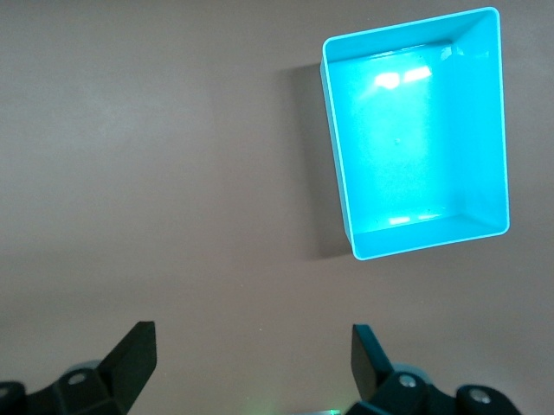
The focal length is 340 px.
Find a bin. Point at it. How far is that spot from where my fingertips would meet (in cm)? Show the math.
Where the fingertips would meet: at (257, 330), depth ≈ 16.4 cm
Bin: at (415, 130), depth ≈ 57.7 cm
Forward = object depth − fingertip depth = 57.7 − 16.4 = 41.3 cm
Right of the fingertips ≈ 24.7 cm
Down from the fingertips ≈ -19.5 cm
Straight-line distance = √(forward² + right² + down²) = √(41.3² + 24.7² + (-19.5)²) = 51.9 cm
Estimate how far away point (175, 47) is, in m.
0.544
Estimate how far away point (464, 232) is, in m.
0.539
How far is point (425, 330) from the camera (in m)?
0.652
